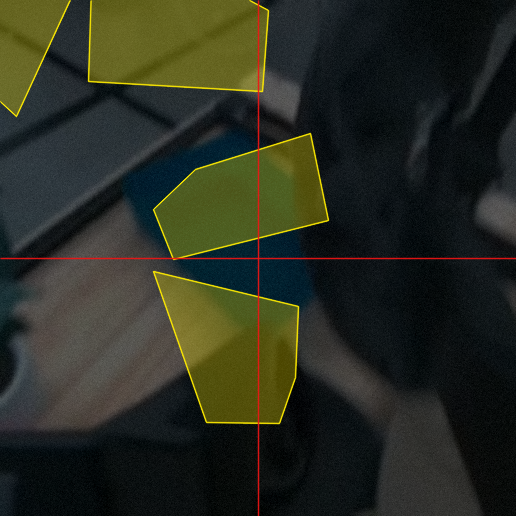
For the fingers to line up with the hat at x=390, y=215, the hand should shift 1.3 cm right.
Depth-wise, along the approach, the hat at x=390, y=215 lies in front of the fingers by 4.5 cm.
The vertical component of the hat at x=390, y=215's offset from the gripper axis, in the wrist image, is 2.0 cm up.
